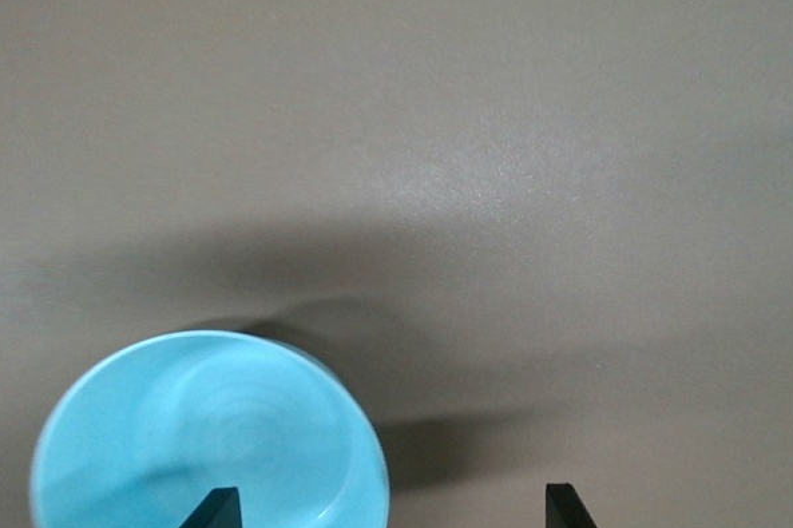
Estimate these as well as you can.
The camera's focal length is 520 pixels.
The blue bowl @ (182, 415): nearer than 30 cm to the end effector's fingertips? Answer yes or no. yes
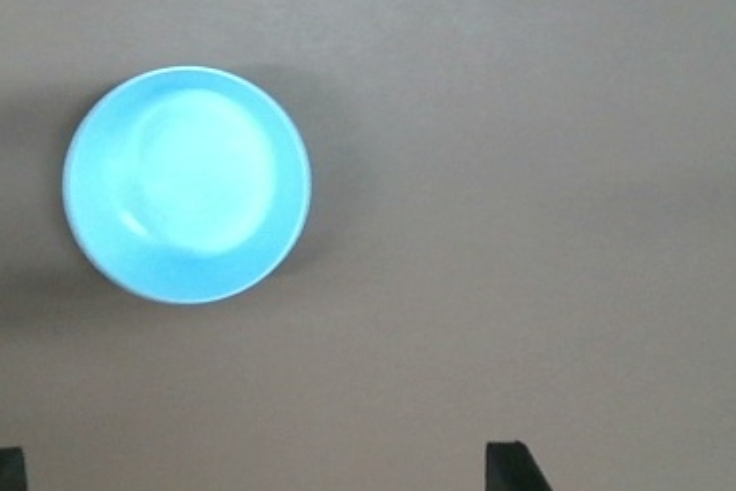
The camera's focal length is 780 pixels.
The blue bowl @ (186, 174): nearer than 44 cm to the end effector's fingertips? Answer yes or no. yes
